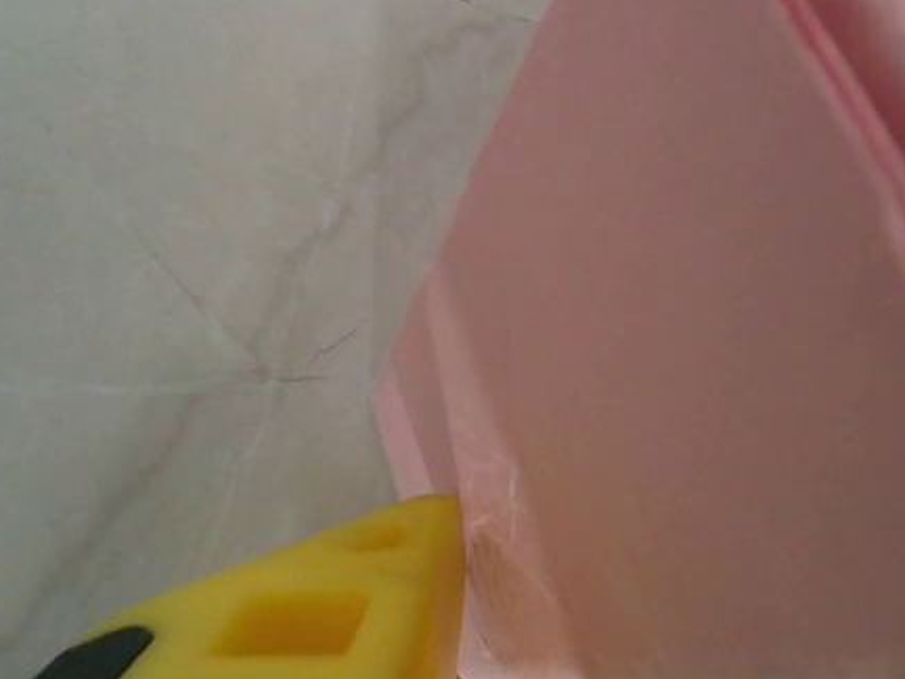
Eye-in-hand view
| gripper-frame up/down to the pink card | Up: 4.4 centimetres. |
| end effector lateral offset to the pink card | Right: 1.5 centimetres. |
